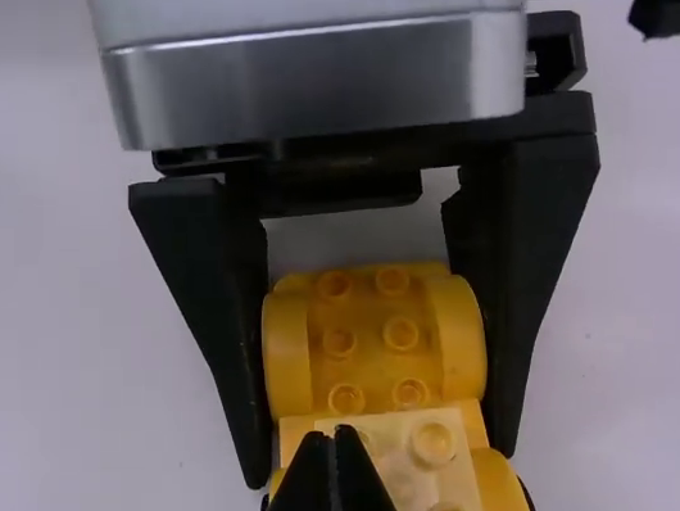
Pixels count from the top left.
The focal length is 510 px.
the surface at (238,285) z distance from camera ... 4.2 inches
the surface at (110,376) vs the surface at (522,317) farther ... the surface at (110,376)
camera-to-surface at (621,93) distance ... 8.3 inches
point-to-point distance the surface at (141,510)–the surface at (238,285) ... 2.8 inches
